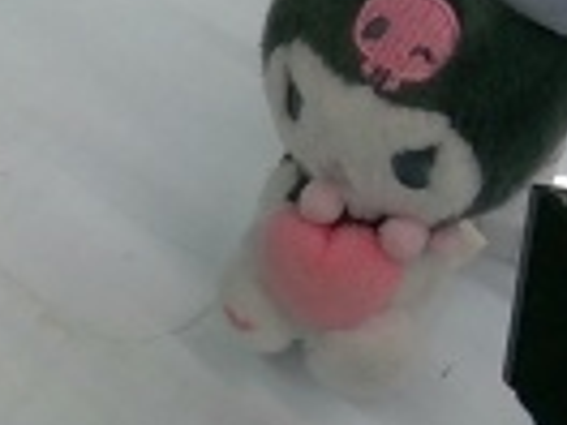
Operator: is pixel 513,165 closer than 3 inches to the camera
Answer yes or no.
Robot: no
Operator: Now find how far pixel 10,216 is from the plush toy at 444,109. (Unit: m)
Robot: roughly 0.141 meters
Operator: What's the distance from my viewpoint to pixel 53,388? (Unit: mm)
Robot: roughly 233 millimeters
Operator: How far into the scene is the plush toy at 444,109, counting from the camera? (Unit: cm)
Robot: roughly 17.5 centimeters
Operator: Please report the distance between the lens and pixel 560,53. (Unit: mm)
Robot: roughly 177 millimeters
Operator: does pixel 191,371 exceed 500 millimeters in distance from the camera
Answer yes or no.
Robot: no
